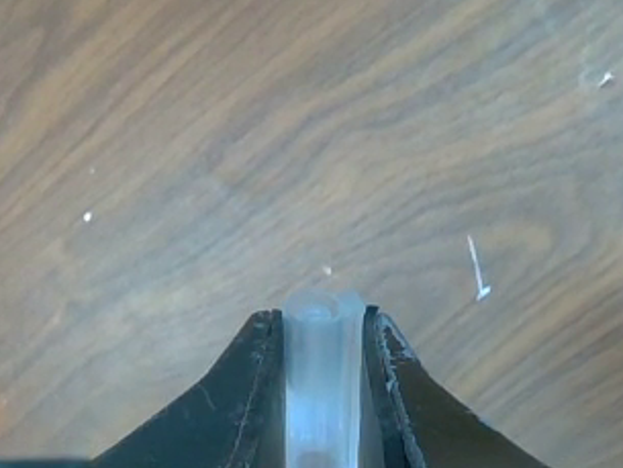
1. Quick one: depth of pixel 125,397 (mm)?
374 millimeters
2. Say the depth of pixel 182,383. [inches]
14.2 inches
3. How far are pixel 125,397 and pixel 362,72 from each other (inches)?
7.2 inches
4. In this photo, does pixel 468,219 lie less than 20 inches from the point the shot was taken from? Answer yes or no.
yes
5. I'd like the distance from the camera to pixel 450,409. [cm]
9.6 centimeters
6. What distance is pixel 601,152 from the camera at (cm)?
28.5 centimeters
